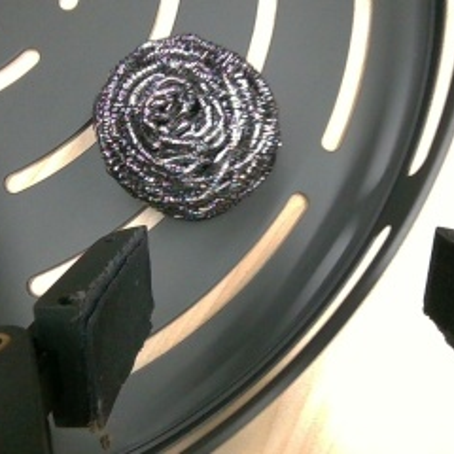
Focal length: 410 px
> Please report the distance between the lens and the dark slotted tray at (27, 229).
The dark slotted tray at (27, 229) sits 156 mm from the camera.
> the round steel scourer at (184, 104) how wide
The real-world width of the round steel scourer at (184, 104) is close to 58 mm.
